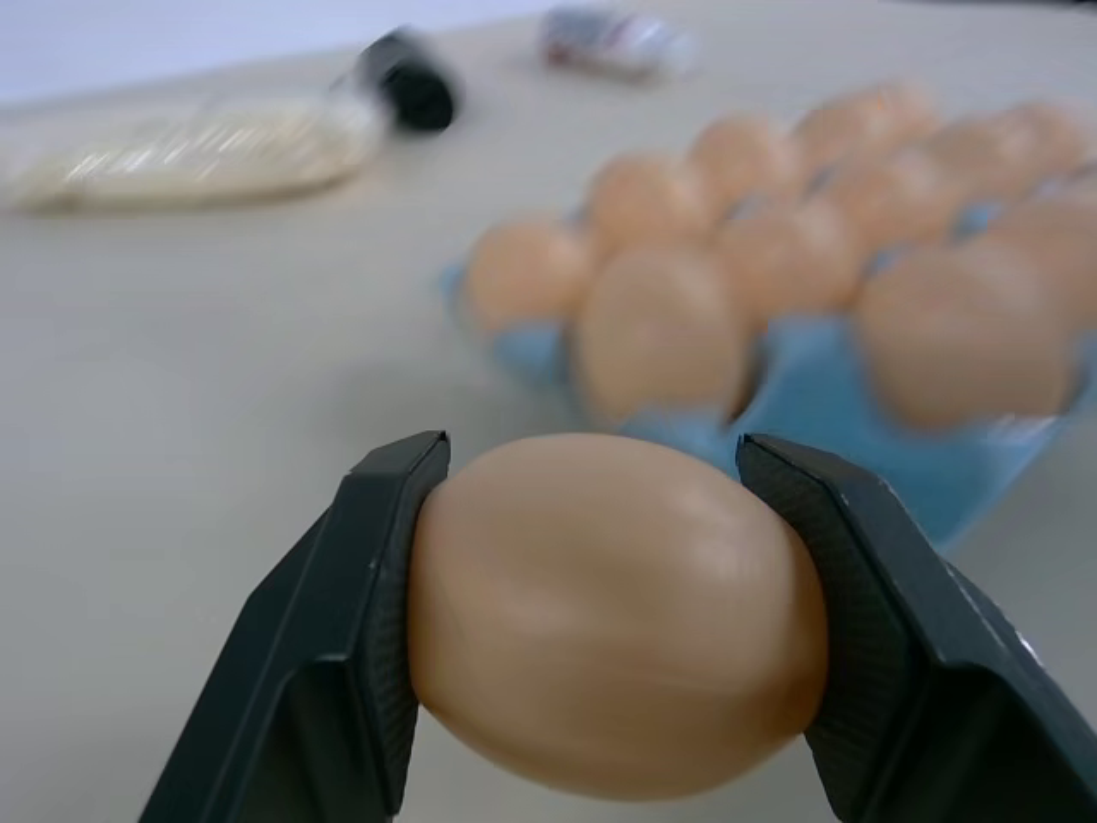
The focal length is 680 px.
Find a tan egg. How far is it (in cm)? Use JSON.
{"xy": [617, 609], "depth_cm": 6.6}
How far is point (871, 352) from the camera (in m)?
0.15
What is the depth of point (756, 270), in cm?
16.3
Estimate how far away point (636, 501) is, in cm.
7.2
